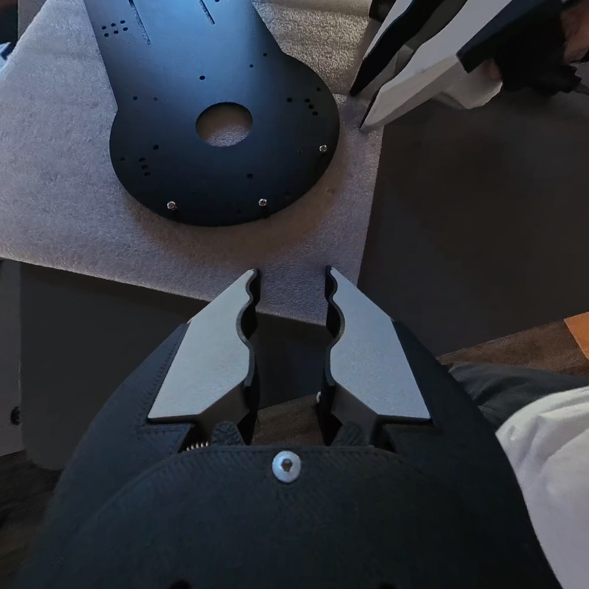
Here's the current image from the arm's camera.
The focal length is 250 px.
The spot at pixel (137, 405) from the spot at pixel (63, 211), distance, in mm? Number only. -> 171
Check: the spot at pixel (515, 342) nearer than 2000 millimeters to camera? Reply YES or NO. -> YES.
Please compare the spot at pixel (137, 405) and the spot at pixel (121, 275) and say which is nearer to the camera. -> spot at pixel (137, 405)
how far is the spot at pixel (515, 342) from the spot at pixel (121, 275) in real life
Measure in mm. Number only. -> 1480
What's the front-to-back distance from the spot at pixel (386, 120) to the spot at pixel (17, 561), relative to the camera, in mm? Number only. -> 832
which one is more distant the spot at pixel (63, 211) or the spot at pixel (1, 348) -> spot at pixel (1, 348)
